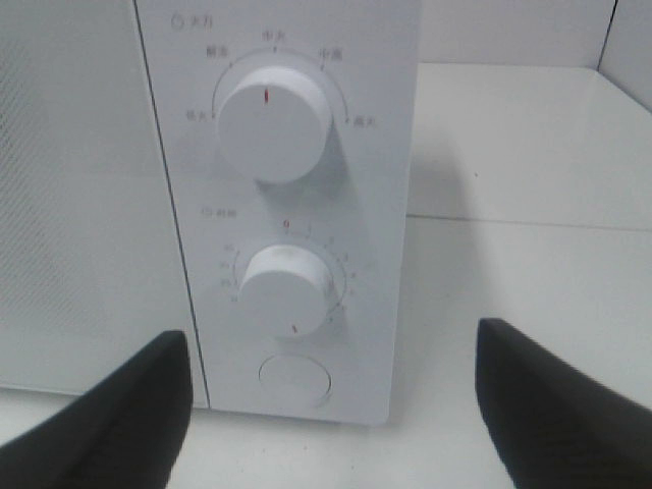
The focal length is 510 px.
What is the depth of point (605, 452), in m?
0.070
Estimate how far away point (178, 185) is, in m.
0.196
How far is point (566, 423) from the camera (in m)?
0.080
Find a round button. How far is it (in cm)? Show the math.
Position in the image: (295, 377)
Edges: (260, 367), (330, 391)
Size in pixels = sqrt((330 - 260)**2 + (391 - 367)**2) = 74 px
Physical size ~ 3.5 cm
Depth = focal length * physical size / size in pixels = 510 * 3.5 / 74 = 24.1 cm
